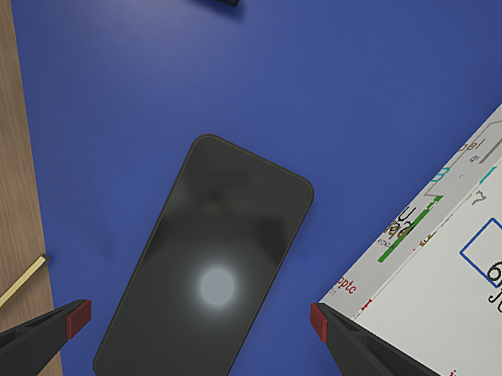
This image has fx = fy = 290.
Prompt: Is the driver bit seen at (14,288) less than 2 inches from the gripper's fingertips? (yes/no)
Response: no

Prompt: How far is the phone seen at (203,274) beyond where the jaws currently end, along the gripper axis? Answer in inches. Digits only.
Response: 1.2

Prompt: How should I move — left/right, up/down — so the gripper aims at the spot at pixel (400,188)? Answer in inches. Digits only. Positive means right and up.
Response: [4.2, 2.0]

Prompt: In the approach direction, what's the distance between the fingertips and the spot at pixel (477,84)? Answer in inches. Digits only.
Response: 1.5

